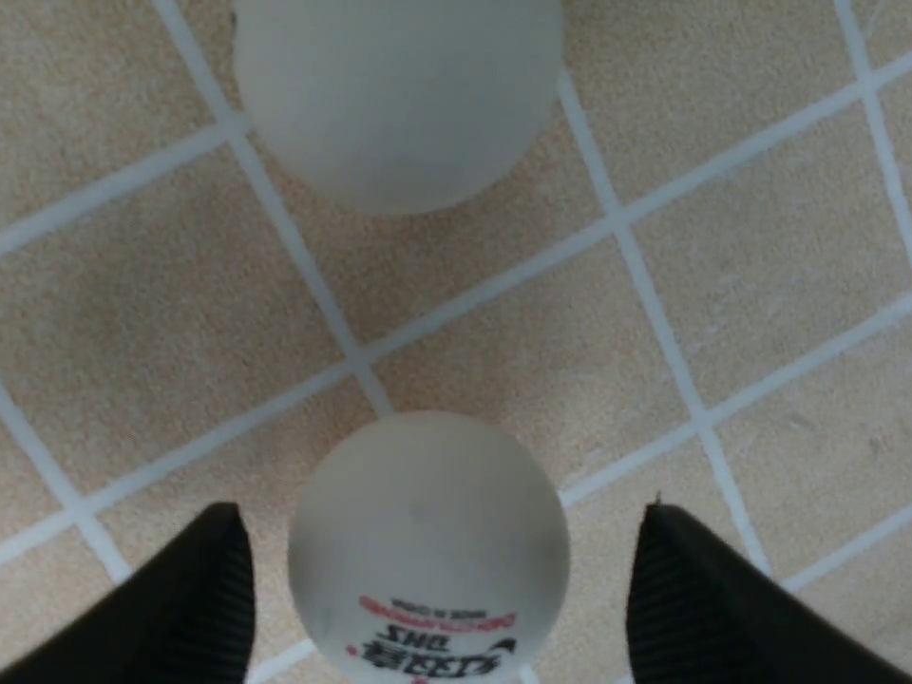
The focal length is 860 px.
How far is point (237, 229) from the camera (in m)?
0.12
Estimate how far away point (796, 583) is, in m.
0.16
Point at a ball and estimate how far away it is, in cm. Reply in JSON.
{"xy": [429, 544], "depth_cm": 10.2}
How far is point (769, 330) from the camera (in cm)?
15.0
